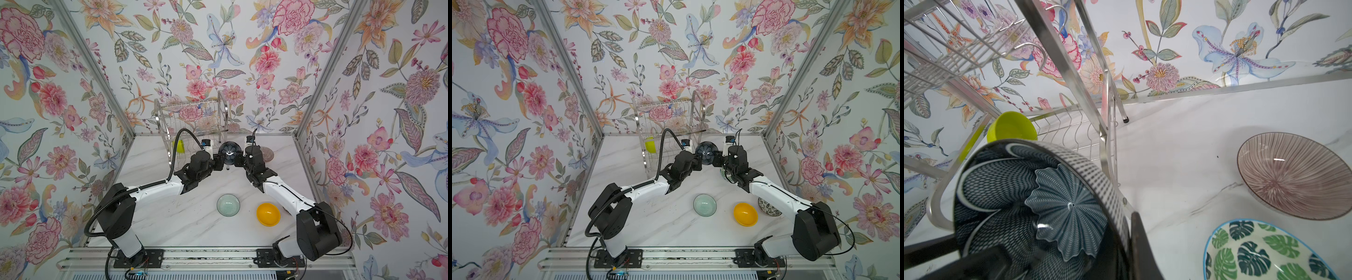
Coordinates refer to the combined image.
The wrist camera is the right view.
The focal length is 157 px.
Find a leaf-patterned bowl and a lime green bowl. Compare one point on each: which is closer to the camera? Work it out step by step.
Leaf-patterned bowl: at (1263, 254), depth ≈ 20.1 cm
Lime green bowl: at (1012, 127), depth ≈ 38.1 cm
Comparison: 20.1 < 38.1
Closer to the camera: leaf-patterned bowl
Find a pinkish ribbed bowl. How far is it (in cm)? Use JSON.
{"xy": [1292, 177], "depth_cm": 23.6}
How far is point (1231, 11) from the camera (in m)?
0.32
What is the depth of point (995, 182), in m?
0.10
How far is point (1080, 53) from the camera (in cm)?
44.0
